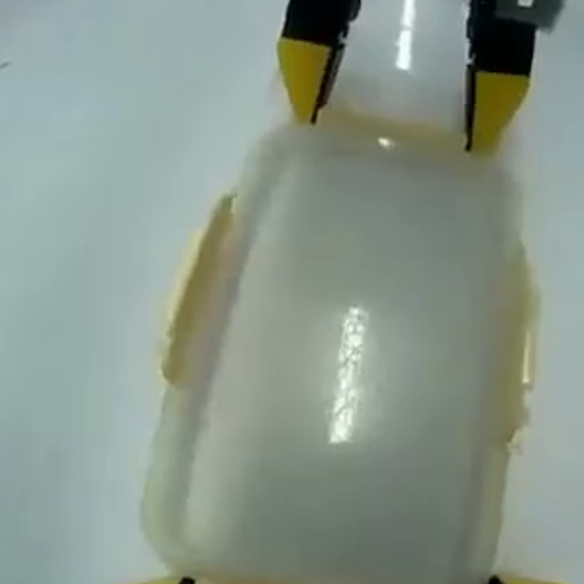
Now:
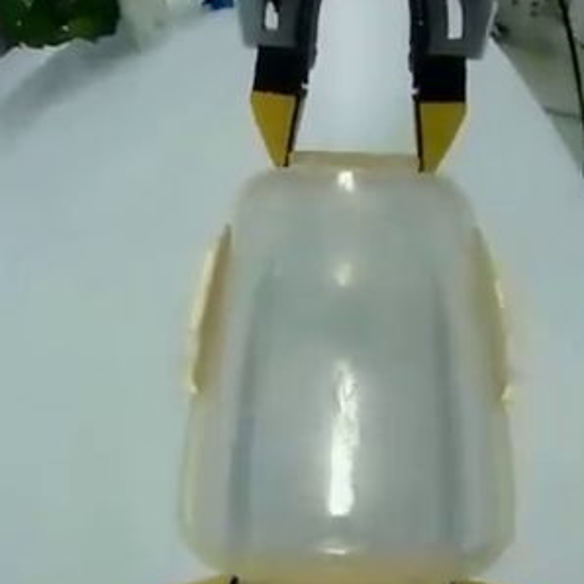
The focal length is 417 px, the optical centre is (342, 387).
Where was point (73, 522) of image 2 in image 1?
[142, 79]
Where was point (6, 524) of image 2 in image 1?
[68, 104]
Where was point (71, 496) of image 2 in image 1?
[147, 68]
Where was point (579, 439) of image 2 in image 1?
out of view
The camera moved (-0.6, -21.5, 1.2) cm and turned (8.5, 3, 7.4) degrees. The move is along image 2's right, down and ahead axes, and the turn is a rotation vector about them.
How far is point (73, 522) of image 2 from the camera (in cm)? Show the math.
In image 1: (142, 79)
Lens distortion: too large to triangulate
Estimated depth ≈ 18.5 cm
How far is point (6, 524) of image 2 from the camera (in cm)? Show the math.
In image 1: (68, 104)
Lens distortion: too large to triangulate
Estimated depth ≈ 18.2 cm
